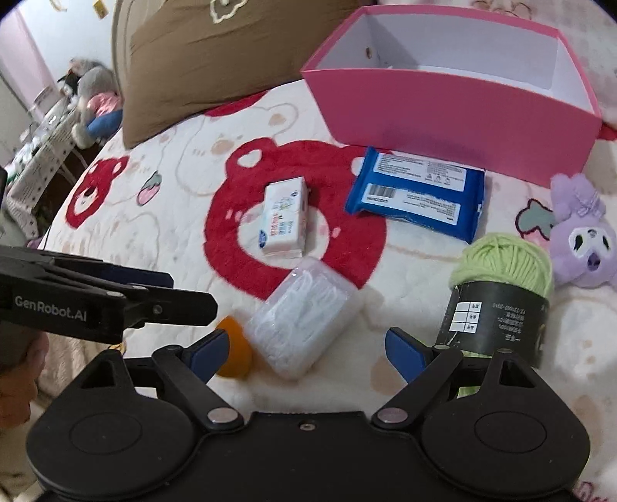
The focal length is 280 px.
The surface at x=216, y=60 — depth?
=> The surface at x=216, y=60 sits about 40.5 cm away.
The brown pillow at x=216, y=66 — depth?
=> The brown pillow at x=216, y=66 sits about 41.3 cm away.
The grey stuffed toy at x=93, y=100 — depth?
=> The grey stuffed toy at x=93, y=100 sits about 76.8 cm away.
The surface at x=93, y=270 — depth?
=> The surface at x=93, y=270 sits about 16.2 cm away.
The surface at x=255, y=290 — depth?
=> The surface at x=255, y=290 sits about 27.1 cm away.
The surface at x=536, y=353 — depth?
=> The surface at x=536, y=353 sits about 12.3 cm away.
